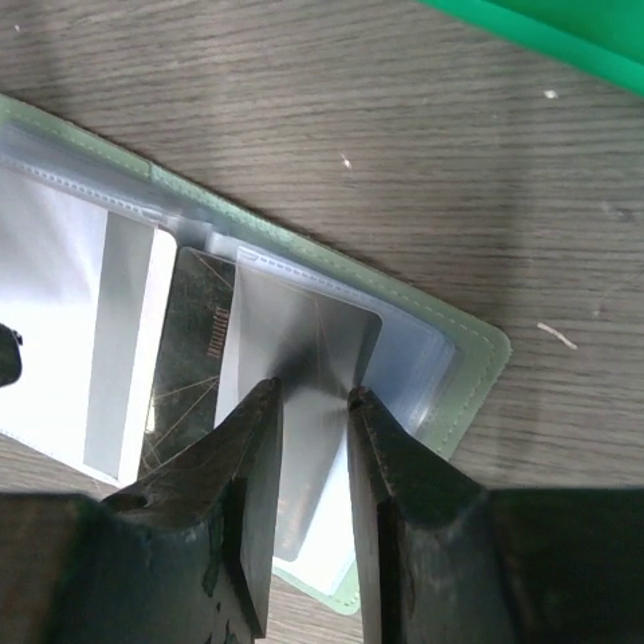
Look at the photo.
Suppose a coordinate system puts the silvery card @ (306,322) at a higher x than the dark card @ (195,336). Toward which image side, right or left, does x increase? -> Right.
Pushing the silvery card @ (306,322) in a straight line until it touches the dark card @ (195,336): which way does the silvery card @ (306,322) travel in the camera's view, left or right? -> Left.
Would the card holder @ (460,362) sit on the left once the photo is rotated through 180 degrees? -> Yes.
